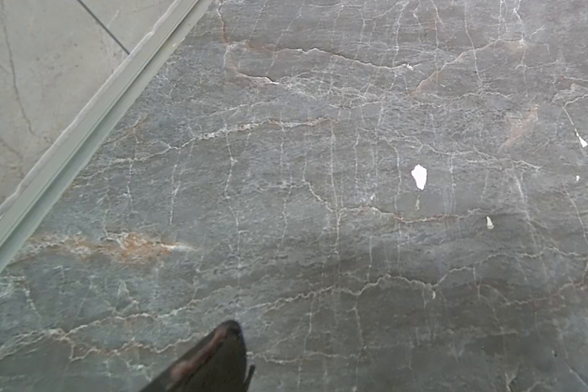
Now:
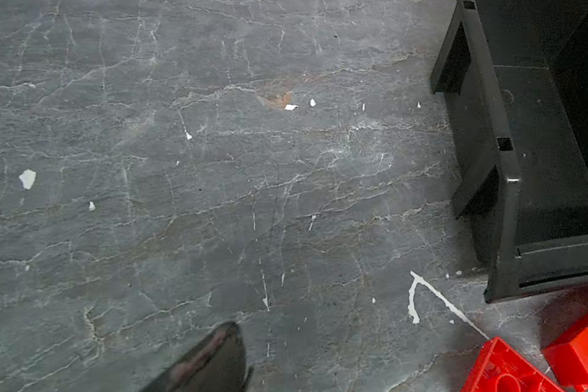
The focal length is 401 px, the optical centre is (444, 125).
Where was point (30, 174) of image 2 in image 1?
[421, 171]
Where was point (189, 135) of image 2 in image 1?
[583, 141]
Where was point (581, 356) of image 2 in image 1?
out of view
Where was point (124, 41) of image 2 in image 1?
[489, 20]
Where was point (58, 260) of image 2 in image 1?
[464, 292]
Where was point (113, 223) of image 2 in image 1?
[517, 252]
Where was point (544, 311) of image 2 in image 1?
out of view
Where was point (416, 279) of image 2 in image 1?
out of view
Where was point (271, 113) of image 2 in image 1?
out of view
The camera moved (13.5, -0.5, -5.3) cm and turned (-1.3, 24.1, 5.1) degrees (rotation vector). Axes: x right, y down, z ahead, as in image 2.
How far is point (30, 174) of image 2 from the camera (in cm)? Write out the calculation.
Same point in image 1: (421, 171)
Lens distortion: small
Corrected for the turn = (421, 171) rotated by (1.3, -24.1, -5.1) degrees = (241, 177)
Shift in x = 241 - 30 = 211 px
Pixels from centre = 241 - 444 = -203 px
Depth = (focal length * move right - pixels from centre * move ahead) / shift = (401 * 13.5 - (-203) * (-5.3)) / 211 = (5413.5 - 1075.9) / 211 = 4337.6 / 211 = 20.6 cm
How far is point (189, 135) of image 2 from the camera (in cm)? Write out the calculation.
Same point in image 1: (583, 141)
Lens distortion: small
Corrected for the turn = (583, 141) rotated by (1.3, -24.1, -5.1) degrees = (410, 127)
Shift in x = 410 - 189 = 221 px
Pixels from centre = 410 - 444 = -34 px
Depth = (focal length * move right - pixels from centre * move ahead) / shift = (401 * 13.5 - (-34) * (-5.3)) / 221 = (5413.5 - 180.2) / 221 = 5233.3 / 221 = 23.7 cm
